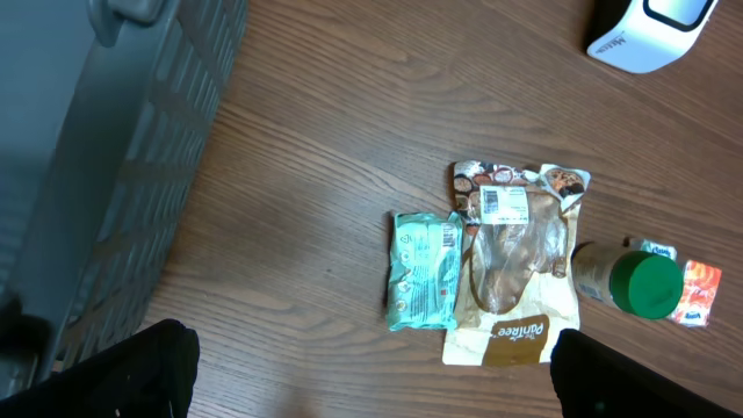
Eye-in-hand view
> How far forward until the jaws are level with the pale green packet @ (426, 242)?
0.260 meters more.
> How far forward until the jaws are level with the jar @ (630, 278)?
0.227 meters more.
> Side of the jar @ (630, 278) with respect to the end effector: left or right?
Going by the photo, right.
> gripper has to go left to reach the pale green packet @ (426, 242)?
No
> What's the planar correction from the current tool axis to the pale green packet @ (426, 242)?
Move 0.055 meters right and 0.126 meters down.
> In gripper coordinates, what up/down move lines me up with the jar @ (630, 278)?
You'd move 0.147 meters down.
